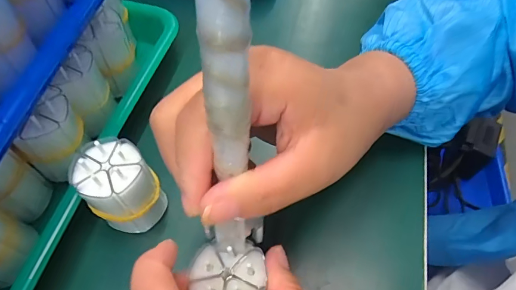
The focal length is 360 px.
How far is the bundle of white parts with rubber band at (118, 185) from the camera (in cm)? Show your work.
Opposite edges: (86, 143), (151, 228)
True size ≈ 6.5 cm
Apparent size = √((151 − 86)² + (228 − 143)²) = 107 px
Depth = focal length × true size ÷ apparent size = 360 × 6.5 ÷ 107 = 21.9 cm
